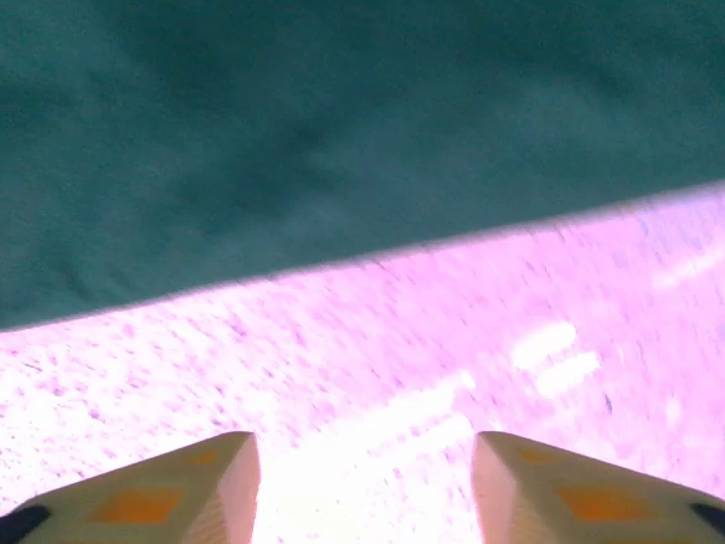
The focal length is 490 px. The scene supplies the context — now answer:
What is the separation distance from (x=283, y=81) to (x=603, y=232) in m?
0.12

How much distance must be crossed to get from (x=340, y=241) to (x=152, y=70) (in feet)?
0.28

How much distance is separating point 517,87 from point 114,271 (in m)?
0.16

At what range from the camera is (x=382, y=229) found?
17.4cm

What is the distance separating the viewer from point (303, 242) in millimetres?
176

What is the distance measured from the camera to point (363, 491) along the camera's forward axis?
211 millimetres

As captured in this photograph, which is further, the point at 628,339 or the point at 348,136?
the point at 628,339

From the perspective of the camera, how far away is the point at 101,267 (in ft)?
0.59

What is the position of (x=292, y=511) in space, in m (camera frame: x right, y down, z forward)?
(-0.031, 0.106, 0.214)

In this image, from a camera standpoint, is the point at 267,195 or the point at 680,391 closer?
the point at 267,195

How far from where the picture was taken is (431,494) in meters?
0.21

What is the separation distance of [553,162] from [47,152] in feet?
0.57

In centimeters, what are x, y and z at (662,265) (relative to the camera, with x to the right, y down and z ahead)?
(11.2, -0.3, 18.0)

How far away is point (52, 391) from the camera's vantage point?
19.5 centimetres

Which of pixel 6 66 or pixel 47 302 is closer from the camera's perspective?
pixel 6 66

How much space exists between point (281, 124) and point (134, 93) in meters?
0.05

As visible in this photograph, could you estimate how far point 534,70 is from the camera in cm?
15.8

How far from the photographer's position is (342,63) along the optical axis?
0.16m

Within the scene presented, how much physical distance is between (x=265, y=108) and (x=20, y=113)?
83mm

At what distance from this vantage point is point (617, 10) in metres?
0.15

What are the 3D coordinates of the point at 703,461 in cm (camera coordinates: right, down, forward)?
(14.6, 8.1, 20.6)
